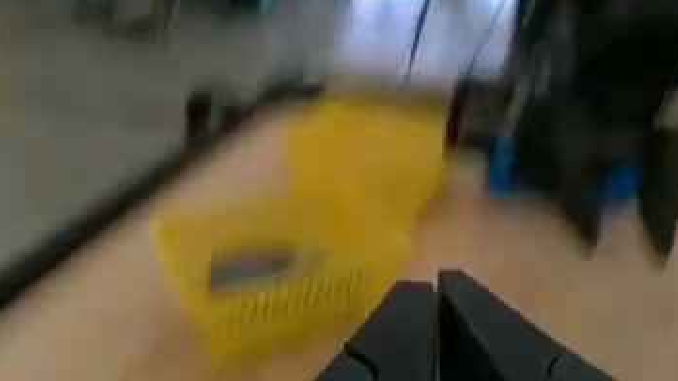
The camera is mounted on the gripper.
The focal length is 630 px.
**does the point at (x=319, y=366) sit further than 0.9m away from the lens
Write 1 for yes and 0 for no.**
0

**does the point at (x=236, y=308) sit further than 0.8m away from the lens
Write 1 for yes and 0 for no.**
0

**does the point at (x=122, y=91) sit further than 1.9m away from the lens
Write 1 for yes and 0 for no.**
1

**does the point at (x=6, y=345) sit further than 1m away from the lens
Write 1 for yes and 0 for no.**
0

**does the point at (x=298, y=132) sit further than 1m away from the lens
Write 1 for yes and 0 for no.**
0

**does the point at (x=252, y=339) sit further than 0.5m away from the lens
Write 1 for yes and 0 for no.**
0

